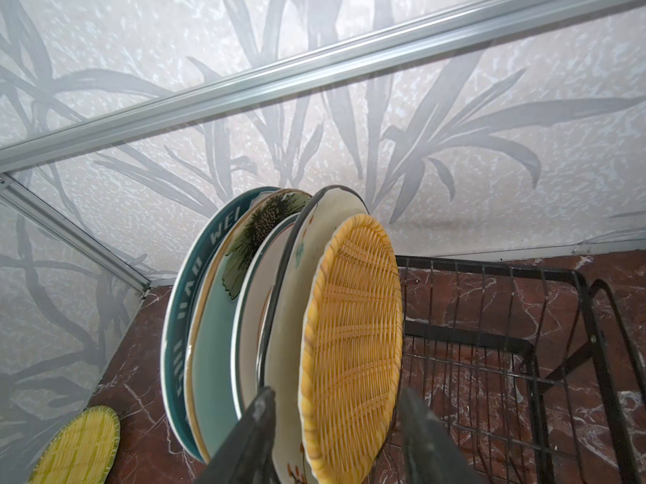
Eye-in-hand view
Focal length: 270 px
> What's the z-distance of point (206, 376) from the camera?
140 mm
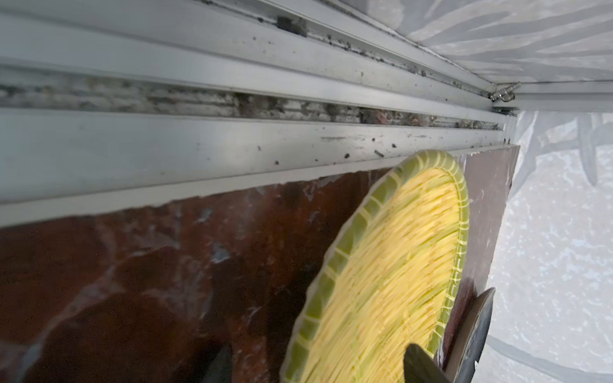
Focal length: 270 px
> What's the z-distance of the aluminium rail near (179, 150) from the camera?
89 mm
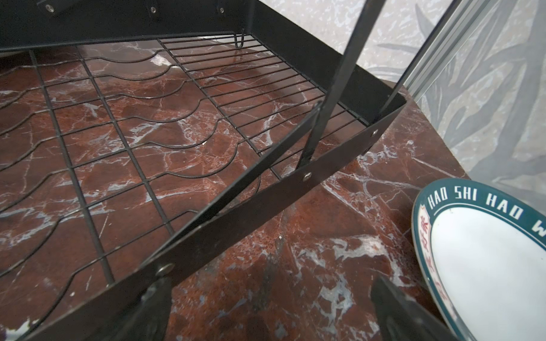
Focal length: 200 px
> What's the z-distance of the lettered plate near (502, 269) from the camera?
193 mm
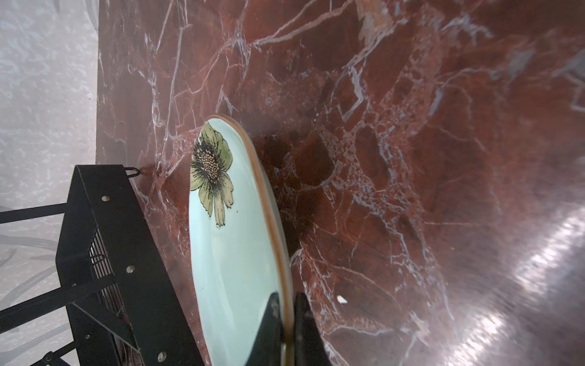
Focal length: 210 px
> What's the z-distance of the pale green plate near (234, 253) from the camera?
173 mm
